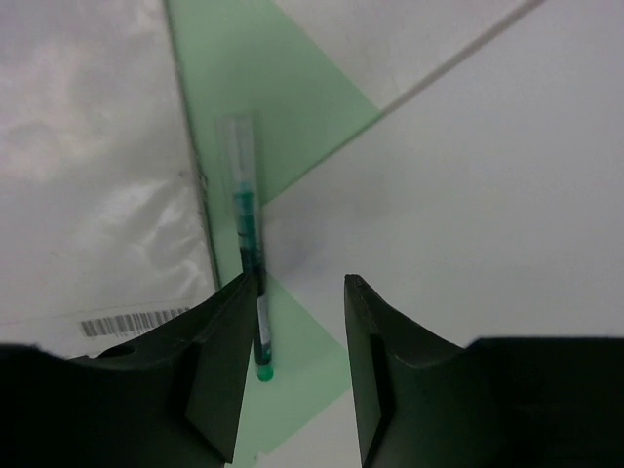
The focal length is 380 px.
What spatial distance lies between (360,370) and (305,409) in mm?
160

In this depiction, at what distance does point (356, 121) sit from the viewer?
15.6 centimetres

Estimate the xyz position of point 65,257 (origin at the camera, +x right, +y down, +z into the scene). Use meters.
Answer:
(-0.107, 0.008, 0.163)

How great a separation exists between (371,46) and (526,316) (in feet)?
0.54

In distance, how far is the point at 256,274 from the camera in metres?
0.18

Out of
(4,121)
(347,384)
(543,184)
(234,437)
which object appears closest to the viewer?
(234,437)

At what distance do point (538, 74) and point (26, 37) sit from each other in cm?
18.7

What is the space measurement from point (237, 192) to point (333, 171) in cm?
4.3

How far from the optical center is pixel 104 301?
0.575ft

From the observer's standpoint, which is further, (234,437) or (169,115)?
(169,115)

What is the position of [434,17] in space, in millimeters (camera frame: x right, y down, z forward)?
(45, -83, 140)

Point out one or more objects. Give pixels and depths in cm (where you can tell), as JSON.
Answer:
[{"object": "green sheet", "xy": [263, 88], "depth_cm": 14.9}, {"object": "green pen", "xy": [242, 210], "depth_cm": 16.5}, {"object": "clear-sleeved paper", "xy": [88, 146]}]

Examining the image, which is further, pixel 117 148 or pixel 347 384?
pixel 347 384

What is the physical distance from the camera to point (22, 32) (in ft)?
0.41

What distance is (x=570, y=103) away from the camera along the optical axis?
0.16 metres

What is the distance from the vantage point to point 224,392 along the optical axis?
0.317 feet

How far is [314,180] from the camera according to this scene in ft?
0.55

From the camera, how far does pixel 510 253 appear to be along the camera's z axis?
189 mm
